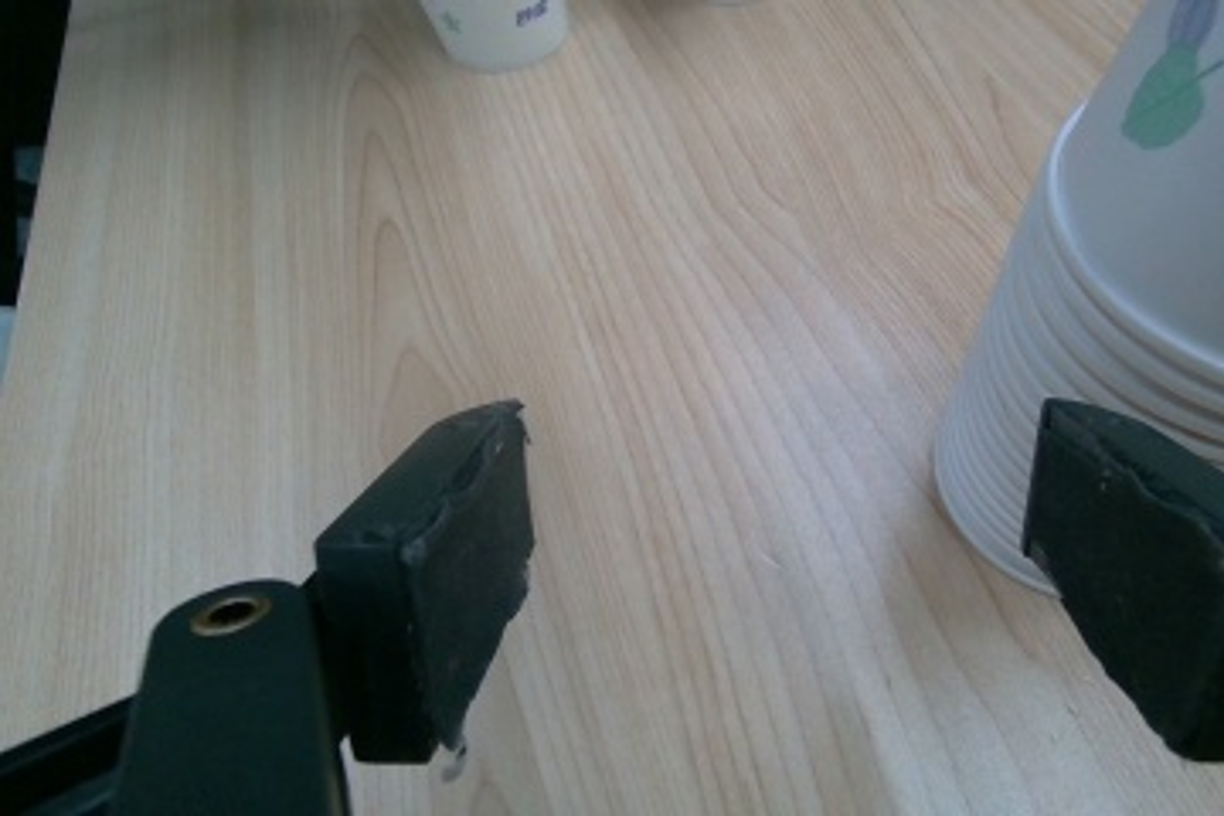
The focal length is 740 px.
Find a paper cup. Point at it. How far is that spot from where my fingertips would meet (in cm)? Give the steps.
Where the fingertips would meet: pixel (777, 450), depth ~ 11.2 cm
Paper cup: pixel (501, 35), depth ~ 28.9 cm
Ahead = object depth - fingertip depth = 28.9 - 11.2 = 17.7 cm
Right of the fingertips ~ -9.4 cm
Down from the fingertips ~ -15.3 cm
Straight-line distance = sqrt(ahead**2 + right**2 + down**2) = sqrt(17.7**2 + (-9.4)**2 + (-15.3)**2) = 25.2 cm
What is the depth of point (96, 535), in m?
0.203
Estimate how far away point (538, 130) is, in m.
0.276
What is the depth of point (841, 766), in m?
0.163
